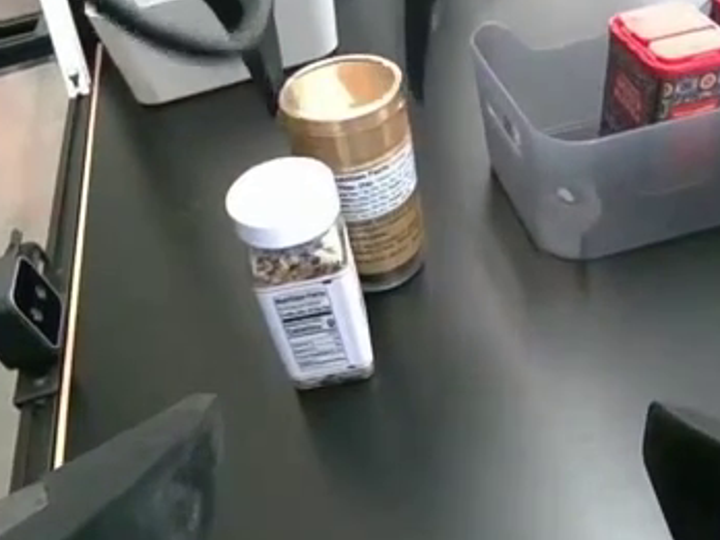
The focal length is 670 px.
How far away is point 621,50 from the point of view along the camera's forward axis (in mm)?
369

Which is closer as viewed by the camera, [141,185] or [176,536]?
[176,536]

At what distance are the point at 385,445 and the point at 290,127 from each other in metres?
0.154

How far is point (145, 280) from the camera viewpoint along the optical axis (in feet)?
1.383

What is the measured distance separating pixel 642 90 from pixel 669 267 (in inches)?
3.76

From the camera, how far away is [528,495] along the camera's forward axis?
273 mm

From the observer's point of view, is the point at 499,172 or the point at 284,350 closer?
the point at 284,350

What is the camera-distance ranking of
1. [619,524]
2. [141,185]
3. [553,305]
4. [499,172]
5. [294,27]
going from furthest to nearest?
1. [294,27]
2. [141,185]
3. [499,172]
4. [553,305]
5. [619,524]

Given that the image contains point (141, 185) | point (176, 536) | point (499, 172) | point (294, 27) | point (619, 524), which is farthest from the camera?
point (294, 27)

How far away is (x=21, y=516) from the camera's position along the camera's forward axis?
6.5cm

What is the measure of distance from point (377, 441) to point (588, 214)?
0.155m

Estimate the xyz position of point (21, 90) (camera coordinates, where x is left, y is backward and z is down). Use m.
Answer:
(0.330, -0.670, -0.175)

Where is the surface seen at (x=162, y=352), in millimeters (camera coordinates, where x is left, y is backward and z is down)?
(110, -373, 47)

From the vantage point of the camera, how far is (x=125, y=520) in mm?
74

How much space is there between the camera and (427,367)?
33.2 centimetres

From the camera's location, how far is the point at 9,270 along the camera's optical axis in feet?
1.195

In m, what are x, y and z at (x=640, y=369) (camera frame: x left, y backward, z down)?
(-0.132, -0.309, 0.047)

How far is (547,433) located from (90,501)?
256 millimetres

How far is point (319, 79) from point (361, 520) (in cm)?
20.4

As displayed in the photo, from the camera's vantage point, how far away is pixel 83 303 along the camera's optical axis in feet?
1.368

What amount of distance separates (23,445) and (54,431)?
0.016m

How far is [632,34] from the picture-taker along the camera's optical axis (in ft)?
1.181

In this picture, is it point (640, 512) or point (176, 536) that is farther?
point (640, 512)
